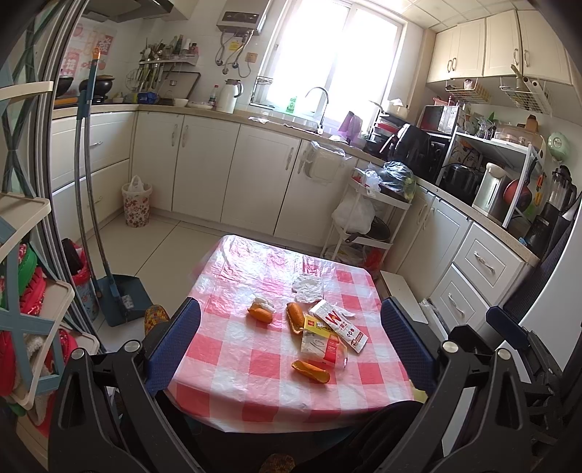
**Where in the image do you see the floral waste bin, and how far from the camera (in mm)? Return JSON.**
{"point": [137, 205], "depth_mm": 1162}

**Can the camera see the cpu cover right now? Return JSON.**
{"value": false}

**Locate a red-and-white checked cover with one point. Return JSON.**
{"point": [254, 370]}

